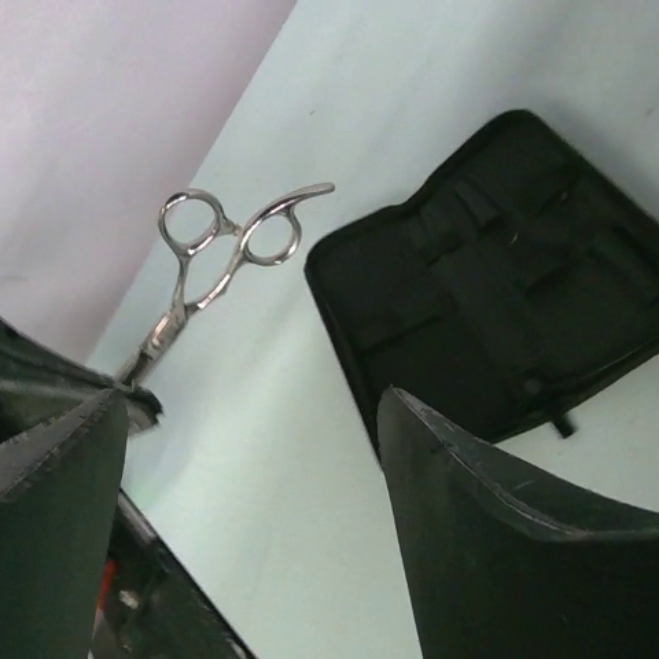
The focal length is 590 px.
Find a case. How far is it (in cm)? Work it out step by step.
Pixel: (505, 287)
Edges: (356, 399), (634, 205)
Apparent size = sqrt((634 - 356)^2 + (399 - 205)^2) = 339 px
Physical size: about 20.3 cm
Distance from the camera = focal length * physical size / apparent size = 590 * 20.3 / 339 = 35.3 cm
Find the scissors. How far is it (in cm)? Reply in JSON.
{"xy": [280, 209], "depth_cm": 61.5}
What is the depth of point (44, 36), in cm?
69.8
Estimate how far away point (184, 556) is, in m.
0.505
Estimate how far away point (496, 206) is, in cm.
41.9
